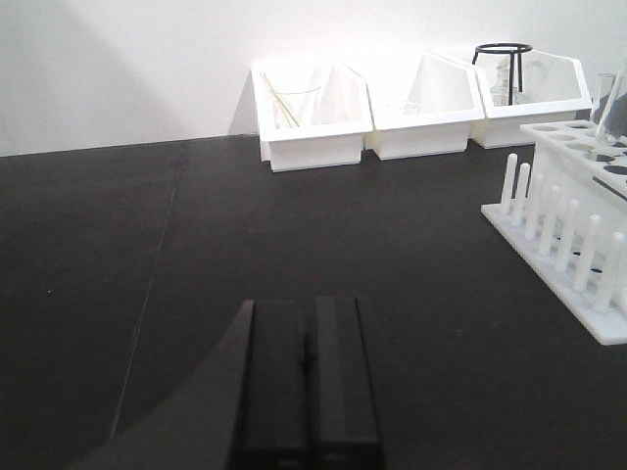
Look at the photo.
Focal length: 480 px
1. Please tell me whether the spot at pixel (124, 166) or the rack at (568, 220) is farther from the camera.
The spot at pixel (124, 166) is farther.
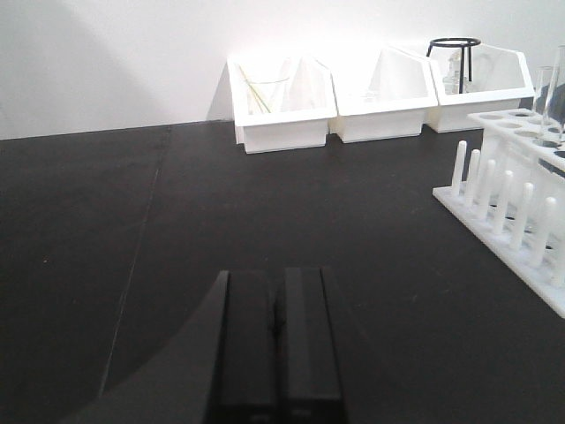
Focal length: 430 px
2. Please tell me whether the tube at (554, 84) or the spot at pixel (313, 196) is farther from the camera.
The spot at pixel (313, 196) is farther.
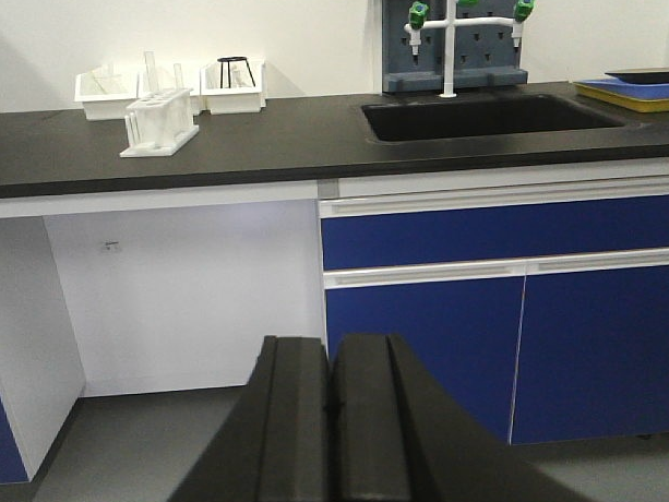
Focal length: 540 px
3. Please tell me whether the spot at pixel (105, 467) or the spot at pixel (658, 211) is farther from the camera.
The spot at pixel (105, 467) is farther.
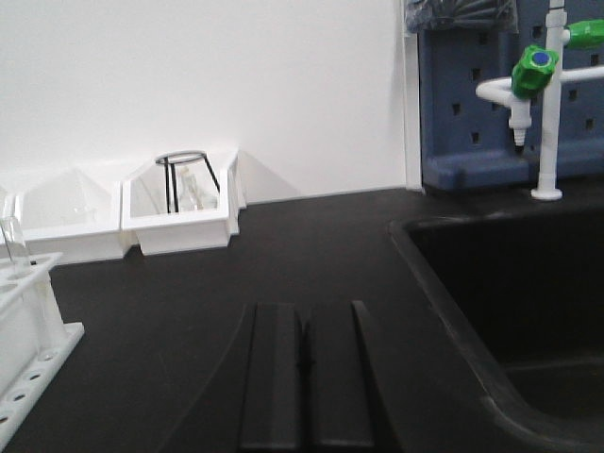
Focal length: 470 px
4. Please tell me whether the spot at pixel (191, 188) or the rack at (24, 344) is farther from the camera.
The spot at pixel (191, 188) is farther.
